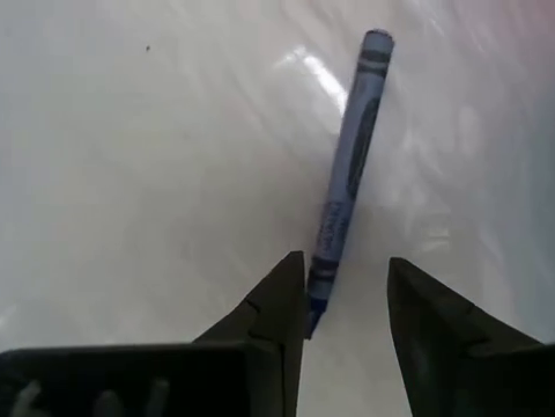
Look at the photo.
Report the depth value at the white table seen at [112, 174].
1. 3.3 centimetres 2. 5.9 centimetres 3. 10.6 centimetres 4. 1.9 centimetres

3.

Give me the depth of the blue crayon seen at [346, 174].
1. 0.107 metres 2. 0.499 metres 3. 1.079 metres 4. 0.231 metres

1.

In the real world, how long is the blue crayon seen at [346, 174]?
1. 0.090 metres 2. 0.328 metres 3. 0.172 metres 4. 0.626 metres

1.

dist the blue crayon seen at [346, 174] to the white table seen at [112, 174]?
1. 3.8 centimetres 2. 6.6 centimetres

2.

